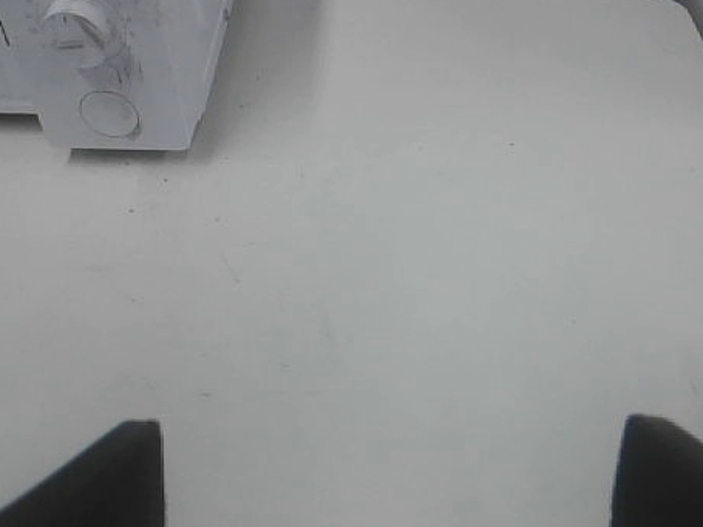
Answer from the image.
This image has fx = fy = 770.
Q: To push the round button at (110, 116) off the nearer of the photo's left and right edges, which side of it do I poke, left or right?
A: right
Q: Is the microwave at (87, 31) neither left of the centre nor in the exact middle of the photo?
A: no
